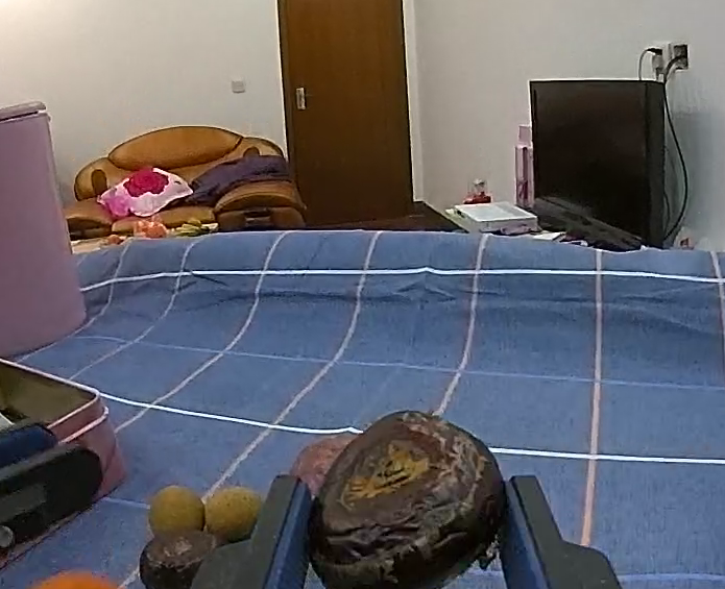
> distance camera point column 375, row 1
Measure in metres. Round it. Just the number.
4.3
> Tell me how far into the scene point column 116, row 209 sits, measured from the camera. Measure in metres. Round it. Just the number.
3.4
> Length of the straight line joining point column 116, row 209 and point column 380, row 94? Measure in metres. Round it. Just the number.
2.0
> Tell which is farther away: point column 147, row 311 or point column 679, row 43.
point column 679, row 43
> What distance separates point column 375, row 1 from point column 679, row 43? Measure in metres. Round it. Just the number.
3.2
